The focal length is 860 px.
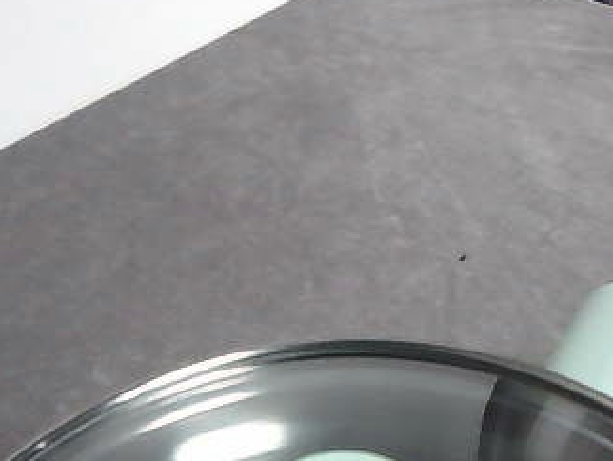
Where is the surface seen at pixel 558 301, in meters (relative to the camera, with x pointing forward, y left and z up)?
(0.419, -0.124, -0.035)

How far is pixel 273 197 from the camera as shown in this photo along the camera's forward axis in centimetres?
49.9

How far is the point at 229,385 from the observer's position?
0.176 meters

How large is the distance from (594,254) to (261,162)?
0.202 metres

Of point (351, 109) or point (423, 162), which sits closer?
point (423, 162)

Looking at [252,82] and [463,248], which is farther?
[252,82]

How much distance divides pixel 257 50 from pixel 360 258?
0.261 meters

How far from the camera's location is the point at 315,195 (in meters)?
0.499

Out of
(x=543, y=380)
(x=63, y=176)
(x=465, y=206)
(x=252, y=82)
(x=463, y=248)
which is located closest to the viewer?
(x=543, y=380)

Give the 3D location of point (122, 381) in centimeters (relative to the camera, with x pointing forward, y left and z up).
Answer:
(38.1, 8.1, -6.7)

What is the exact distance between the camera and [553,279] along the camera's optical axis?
0.435 metres

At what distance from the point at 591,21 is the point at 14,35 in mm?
431

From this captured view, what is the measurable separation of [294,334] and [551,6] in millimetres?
439

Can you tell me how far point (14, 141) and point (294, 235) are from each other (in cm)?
20.1

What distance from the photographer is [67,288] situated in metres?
0.434

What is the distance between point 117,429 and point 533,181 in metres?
0.385

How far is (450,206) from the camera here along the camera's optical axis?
488 mm

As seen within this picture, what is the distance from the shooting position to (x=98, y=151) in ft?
1.776

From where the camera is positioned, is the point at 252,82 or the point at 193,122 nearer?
the point at 193,122

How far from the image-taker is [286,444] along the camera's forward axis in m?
0.174

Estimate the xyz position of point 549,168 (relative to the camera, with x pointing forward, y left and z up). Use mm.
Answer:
(519, -146, 37)

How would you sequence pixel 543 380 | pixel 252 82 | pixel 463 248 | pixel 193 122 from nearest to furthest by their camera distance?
pixel 543 380
pixel 463 248
pixel 193 122
pixel 252 82

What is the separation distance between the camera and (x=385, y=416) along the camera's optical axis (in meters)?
0.176
